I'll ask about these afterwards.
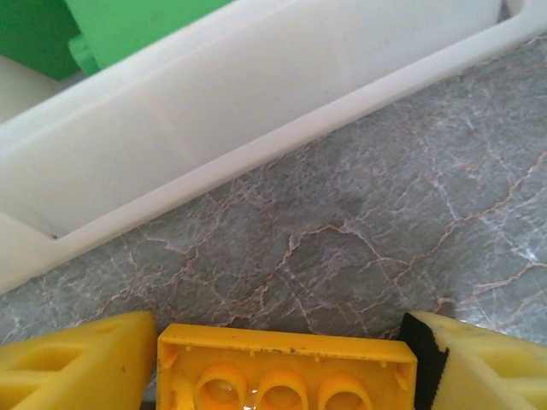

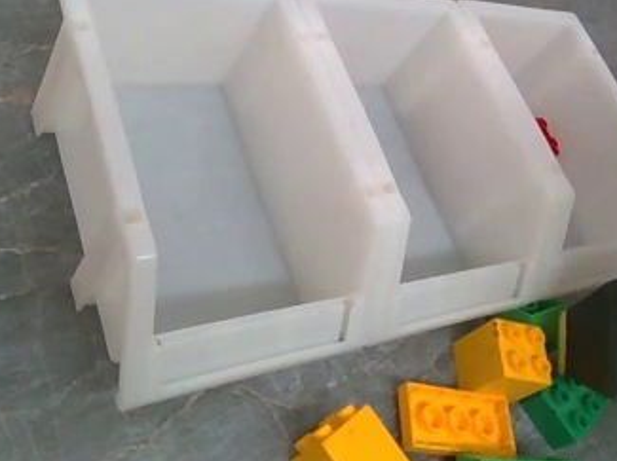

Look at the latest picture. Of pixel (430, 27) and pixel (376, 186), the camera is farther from pixel (430, 27).
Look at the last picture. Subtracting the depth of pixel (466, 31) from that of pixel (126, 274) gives -15.5 cm.
